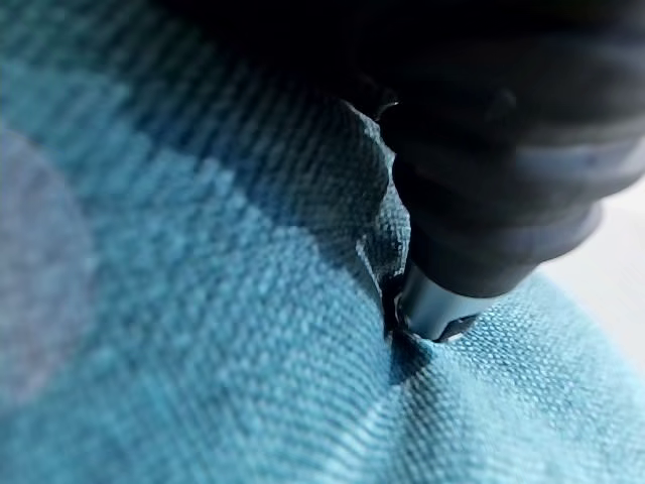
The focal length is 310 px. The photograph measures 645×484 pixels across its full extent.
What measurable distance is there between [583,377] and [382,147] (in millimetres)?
93

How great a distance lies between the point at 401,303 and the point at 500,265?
27 mm

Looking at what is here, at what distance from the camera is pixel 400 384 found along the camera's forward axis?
0.271 feet

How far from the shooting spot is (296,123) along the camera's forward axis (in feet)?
0.22

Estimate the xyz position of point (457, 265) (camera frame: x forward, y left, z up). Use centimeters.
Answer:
(7.0, -2.8, -0.1)

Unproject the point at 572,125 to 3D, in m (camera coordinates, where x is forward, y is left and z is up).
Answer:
(0.045, -0.035, 0.019)

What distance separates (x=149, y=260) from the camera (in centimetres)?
5.1

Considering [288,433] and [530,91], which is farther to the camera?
[288,433]

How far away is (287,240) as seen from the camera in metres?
0.07

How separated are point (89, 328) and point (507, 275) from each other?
7.8 centimetres

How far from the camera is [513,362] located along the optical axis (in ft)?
0.31

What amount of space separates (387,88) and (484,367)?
0.261ft

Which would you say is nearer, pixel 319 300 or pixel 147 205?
pixel 147 205

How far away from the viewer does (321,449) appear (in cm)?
7.0

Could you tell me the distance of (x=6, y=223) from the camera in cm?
4.0

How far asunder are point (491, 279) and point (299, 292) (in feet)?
0.14

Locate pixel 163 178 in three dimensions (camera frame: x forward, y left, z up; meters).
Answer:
(0.052, 0.027, 0.013)

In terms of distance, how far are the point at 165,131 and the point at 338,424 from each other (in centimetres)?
7.0

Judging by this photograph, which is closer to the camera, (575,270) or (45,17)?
(45,17)

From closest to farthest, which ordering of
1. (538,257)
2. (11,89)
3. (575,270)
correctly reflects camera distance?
(11,89) → (538,257) → (575,270)

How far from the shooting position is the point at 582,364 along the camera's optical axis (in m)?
0.10

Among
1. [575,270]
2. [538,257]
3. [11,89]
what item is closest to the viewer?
[11,89]

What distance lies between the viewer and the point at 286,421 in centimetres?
6.6
